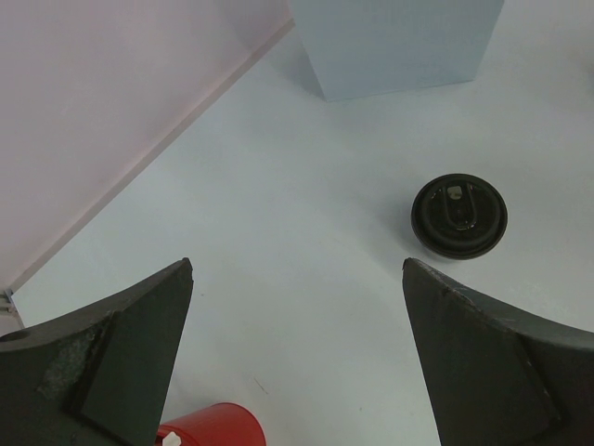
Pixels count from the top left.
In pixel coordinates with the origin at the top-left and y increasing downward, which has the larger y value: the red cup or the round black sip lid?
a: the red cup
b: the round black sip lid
a
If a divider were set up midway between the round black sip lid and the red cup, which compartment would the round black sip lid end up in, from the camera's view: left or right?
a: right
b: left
a
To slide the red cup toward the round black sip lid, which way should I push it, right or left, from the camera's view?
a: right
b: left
a
